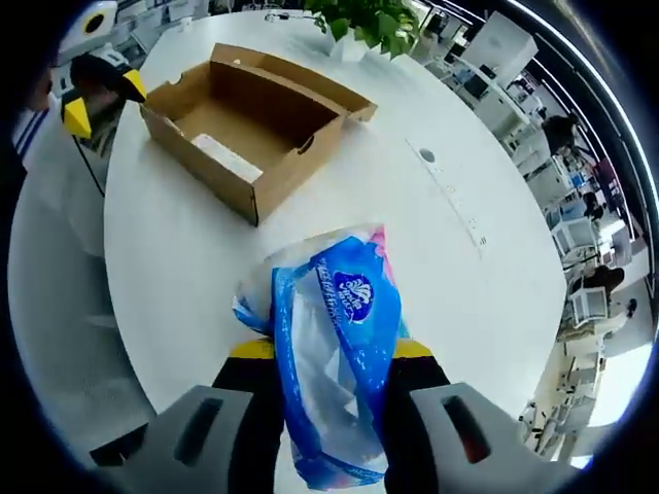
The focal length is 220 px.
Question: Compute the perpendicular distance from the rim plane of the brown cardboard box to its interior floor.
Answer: ~3 in.

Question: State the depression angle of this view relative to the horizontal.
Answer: ~66 deg.

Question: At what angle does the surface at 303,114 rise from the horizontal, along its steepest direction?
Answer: ~85 deg.

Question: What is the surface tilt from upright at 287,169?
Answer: ~1 deg.

